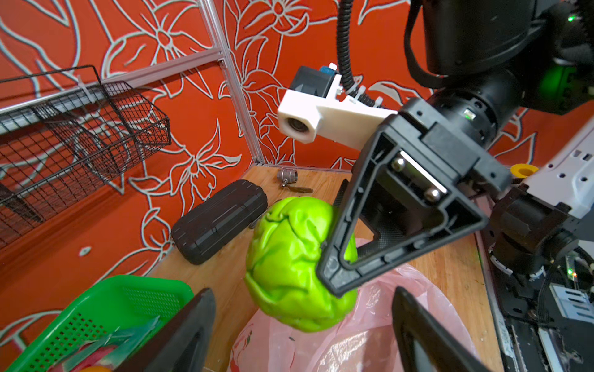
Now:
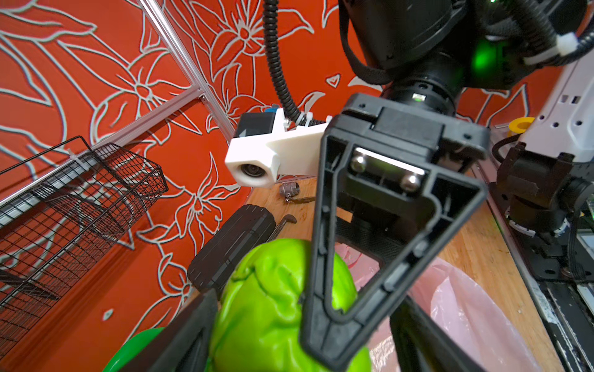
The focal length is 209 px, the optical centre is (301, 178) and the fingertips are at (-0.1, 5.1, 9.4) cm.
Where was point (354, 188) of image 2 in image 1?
[385, 181]
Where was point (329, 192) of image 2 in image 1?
[366, 178]
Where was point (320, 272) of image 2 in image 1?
[342, 232]
